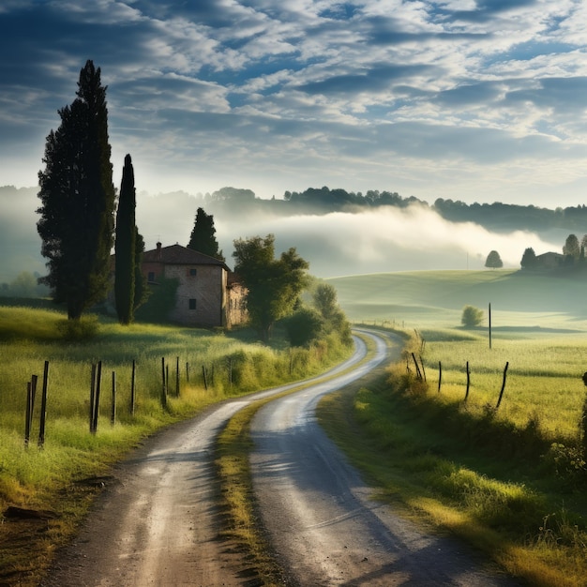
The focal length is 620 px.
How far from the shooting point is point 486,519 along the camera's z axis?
1279 centimetres

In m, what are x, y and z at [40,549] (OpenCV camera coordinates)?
(-4.27, 4.34, 10.56)

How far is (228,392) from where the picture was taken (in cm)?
3819

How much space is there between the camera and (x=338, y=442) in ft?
72.9

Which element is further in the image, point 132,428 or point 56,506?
point 132,428

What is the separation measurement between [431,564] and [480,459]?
9.88 m

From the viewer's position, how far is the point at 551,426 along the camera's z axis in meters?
18.9

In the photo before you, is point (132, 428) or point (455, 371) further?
point (455, 371)

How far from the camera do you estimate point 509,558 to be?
10.4 m

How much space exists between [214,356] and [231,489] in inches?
1134

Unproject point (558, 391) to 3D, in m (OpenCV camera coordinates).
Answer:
(13.86, 5.13, 32.69)

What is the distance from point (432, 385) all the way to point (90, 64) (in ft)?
154

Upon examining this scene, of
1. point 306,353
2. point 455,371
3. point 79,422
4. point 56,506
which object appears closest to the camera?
point 56,506

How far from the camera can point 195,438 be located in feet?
72.6

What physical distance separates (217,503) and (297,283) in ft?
192

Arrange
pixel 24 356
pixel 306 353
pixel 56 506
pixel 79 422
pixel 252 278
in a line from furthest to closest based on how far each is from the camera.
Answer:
pixel 252 278 > pixel 306 353 > pixel 24 356 > pixel 79 422 > pixel 56 506

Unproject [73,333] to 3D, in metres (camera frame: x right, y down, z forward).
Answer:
(-17.62, 3.19, 50.06)

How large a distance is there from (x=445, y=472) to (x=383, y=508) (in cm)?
397

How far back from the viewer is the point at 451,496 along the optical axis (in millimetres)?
14820

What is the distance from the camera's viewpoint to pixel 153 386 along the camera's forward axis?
99.4 ft

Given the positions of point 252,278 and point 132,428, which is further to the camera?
point 252,278

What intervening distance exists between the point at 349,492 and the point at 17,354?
27.7m

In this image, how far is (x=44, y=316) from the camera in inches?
2082
